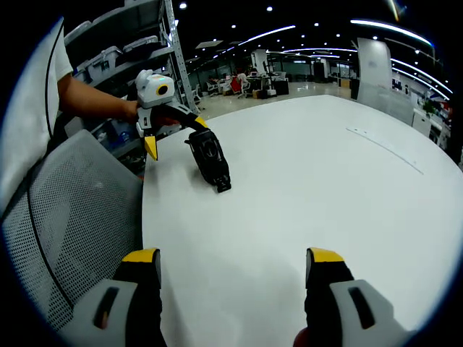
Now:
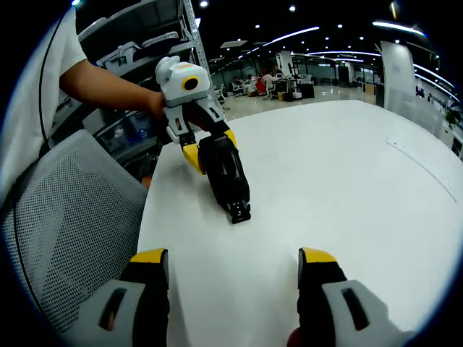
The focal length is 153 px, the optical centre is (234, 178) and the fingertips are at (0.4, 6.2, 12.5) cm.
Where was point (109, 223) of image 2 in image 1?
[112, 212]
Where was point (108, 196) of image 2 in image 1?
[110, 188]
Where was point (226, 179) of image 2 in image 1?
[212, 160]
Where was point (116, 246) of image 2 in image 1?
[120, 232]
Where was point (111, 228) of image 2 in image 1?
[115, 216]
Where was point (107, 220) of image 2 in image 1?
[110, 210]
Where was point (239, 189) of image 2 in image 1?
[220, 166]
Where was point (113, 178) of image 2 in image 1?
[112, 172]
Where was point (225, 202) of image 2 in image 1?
[211, 178]
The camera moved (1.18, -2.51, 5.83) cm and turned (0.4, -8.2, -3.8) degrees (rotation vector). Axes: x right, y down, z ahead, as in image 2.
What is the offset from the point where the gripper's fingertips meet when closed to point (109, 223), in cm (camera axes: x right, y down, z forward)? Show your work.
Match in image 1: (112, 212)
Lens distortion: too large to triangulate
Estimated depth ≈ 17.1 cm
Right of the camera ≈ -19.3 cm
Down from the camera ≈ 6.9 cm
Offset = (right, down, depth) − fingertips = (-19.3, 6.9, 17.1) − (0.4, 6.2, 12.5) = (-19.7, 0.7, 4.6) cm
Between the fingers? no
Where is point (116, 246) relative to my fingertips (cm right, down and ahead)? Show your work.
Match in image 1: (120, 232)
Lens distortion: too large to triangulate
Estimated depth ≈ 16.0 cm
Right of the camera ≈ -17.5 cm
Down from the camera ≈ 10.0 cm
Offset = (right, down, depth) − fingertips = (-17.5, 10.0, 16.0) − (0.4, 6.2, 12.5) = (-17.9, 3.8, 3.5) cm
Between the fingers? no
